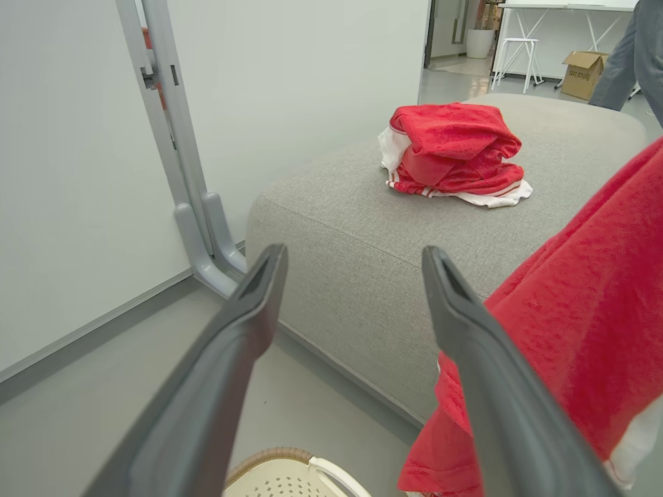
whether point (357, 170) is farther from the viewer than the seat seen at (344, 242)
yes
